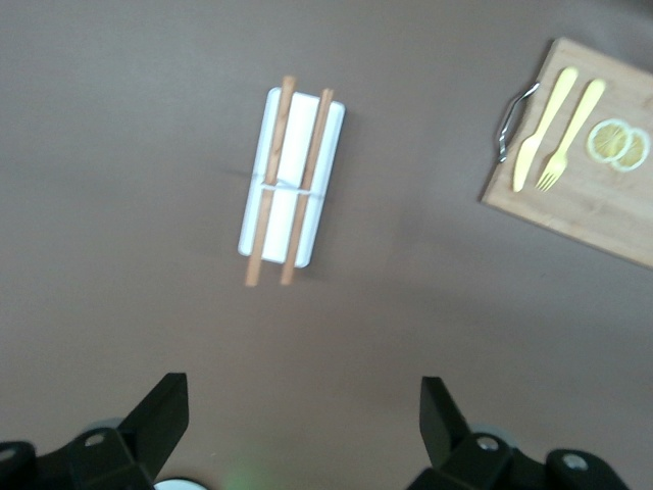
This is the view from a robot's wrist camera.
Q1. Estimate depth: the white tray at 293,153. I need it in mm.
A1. About 520 mm

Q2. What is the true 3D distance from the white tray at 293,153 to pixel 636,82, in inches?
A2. About 19 in

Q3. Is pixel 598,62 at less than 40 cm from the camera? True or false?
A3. False

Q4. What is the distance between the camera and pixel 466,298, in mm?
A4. About 627 mm

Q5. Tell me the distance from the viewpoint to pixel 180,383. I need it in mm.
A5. About 145 mm

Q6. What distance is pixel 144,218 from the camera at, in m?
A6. About 0.58 m

